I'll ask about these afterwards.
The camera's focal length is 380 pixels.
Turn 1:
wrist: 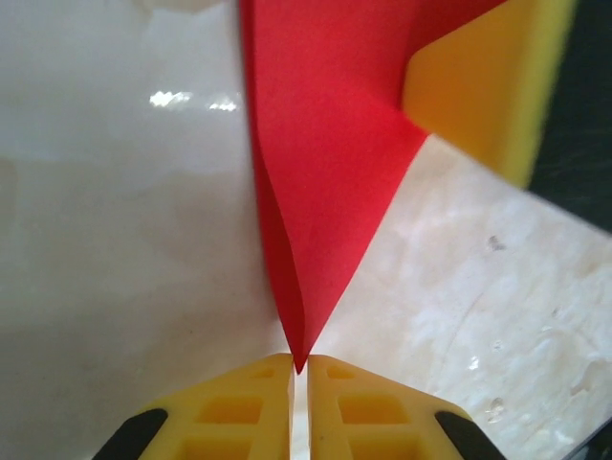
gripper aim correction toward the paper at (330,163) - right: 0.2 in, up: 1.9 in
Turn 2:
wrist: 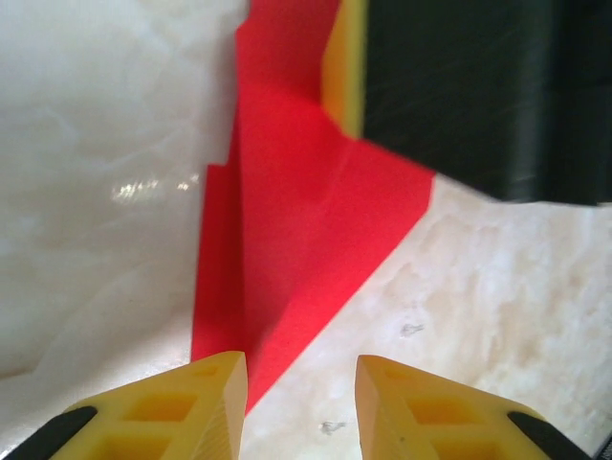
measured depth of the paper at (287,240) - 4.9 in
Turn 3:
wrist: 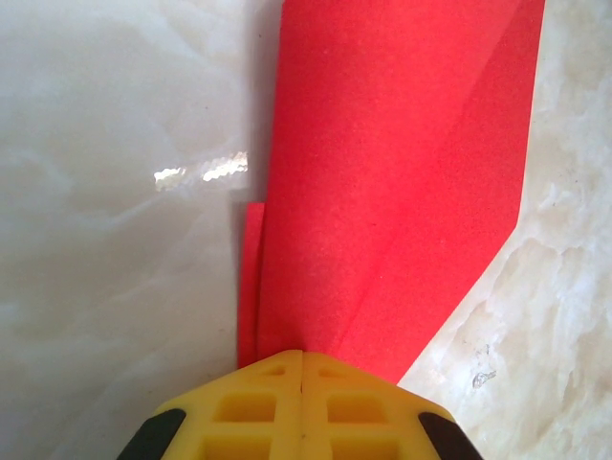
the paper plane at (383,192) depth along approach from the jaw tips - 0.8 in
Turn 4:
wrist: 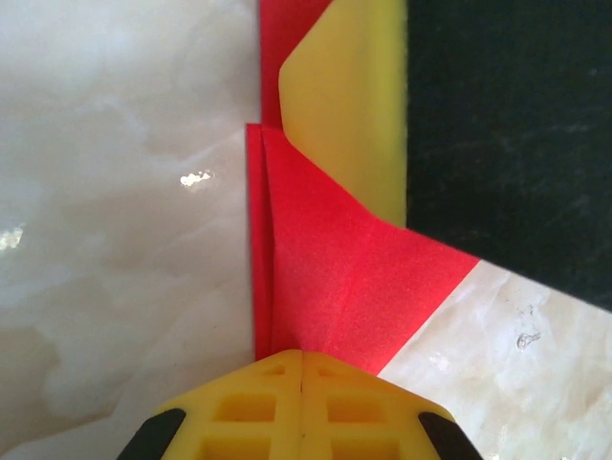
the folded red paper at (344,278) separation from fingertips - 1.0 in
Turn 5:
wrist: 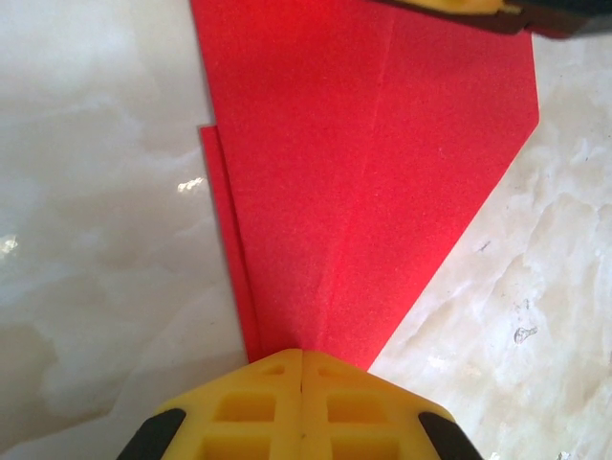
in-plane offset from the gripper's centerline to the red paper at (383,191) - right: 0.9 in, up: 1.5 in
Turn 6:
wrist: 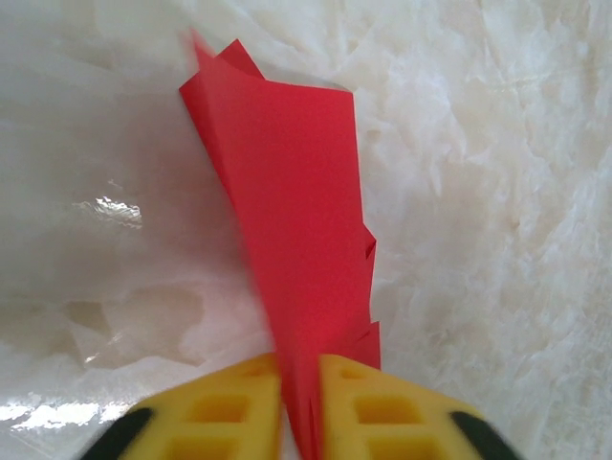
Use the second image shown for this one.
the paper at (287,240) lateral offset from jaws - left: 0.2 in
